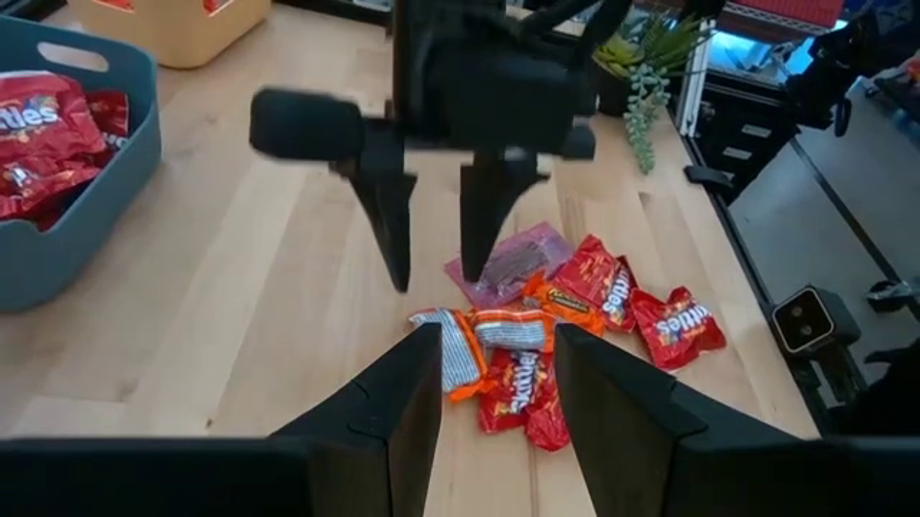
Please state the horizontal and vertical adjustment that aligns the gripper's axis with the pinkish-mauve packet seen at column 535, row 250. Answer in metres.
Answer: It's 0.051 m right and 0.072 m down.
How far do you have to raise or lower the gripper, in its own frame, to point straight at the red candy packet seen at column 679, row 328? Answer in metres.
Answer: Go 0.115 m down.
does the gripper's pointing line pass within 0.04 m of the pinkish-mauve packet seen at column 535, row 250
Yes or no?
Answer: no
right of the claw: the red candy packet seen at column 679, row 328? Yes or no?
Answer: yes
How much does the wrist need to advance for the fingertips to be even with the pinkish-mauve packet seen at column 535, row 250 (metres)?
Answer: 0.288 m.
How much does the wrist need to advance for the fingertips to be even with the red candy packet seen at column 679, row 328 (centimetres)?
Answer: About 22.7 cm along the axis.
